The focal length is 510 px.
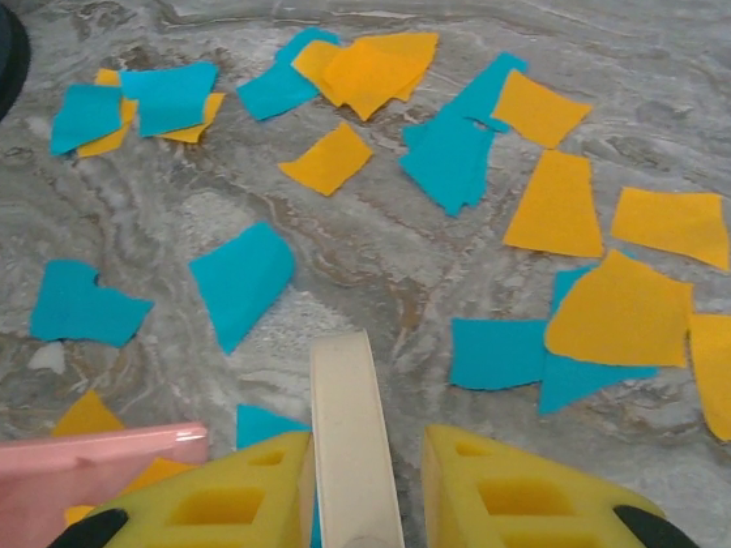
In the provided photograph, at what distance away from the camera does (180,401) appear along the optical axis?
264 mm

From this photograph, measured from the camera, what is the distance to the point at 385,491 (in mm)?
144

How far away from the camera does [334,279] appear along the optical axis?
0.949 ft

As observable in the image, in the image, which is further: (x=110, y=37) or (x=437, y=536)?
(x=110, y=37)

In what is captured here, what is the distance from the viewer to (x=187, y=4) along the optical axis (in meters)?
0.41

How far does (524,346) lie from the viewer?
0.26 m

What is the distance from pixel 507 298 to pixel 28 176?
1.049 feet

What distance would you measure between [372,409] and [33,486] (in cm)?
18.9

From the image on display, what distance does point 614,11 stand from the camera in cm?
37.4

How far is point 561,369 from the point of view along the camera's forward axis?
0.845ft

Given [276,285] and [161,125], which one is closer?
[276,285]

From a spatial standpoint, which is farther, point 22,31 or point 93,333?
point 22,31

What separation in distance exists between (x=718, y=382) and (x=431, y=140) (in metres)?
0.21

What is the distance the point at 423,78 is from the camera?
35.5 centimetres

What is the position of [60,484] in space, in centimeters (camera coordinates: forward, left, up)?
(24.2, 14.5, -10.0)

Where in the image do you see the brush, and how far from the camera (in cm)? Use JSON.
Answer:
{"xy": [351, 416], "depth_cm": 15.7}

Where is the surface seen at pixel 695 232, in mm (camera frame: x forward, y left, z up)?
(287, -187, 23)

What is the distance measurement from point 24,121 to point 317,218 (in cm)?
23.7
